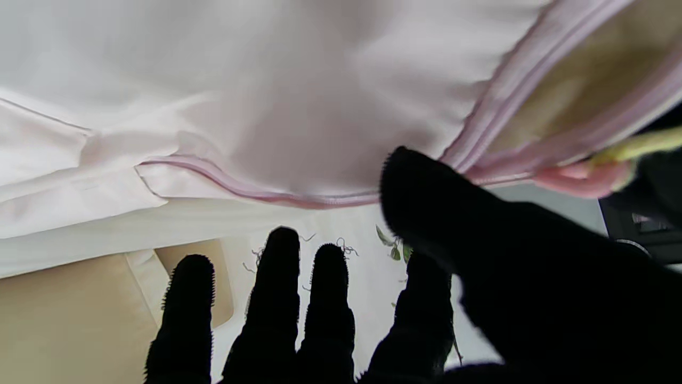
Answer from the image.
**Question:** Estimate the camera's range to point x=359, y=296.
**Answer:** 0.652 m

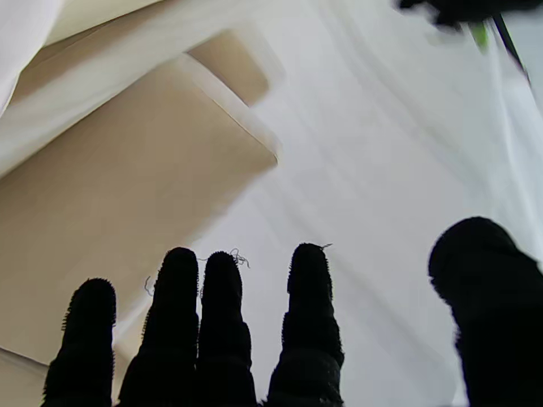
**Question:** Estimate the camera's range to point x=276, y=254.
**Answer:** 0.478 m

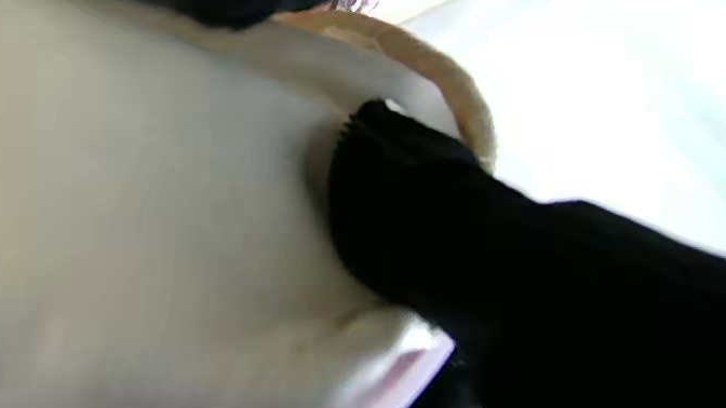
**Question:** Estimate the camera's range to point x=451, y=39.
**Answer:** 0.573 m

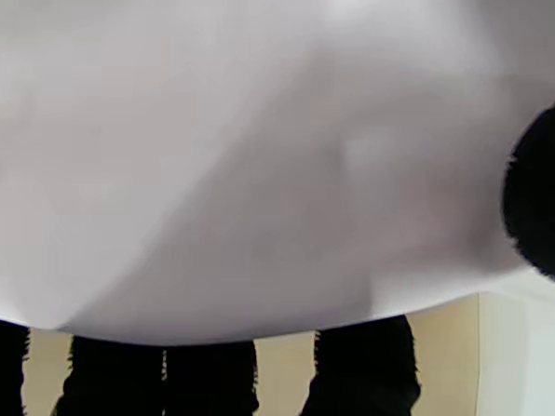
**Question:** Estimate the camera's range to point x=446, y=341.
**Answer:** 0.398 m

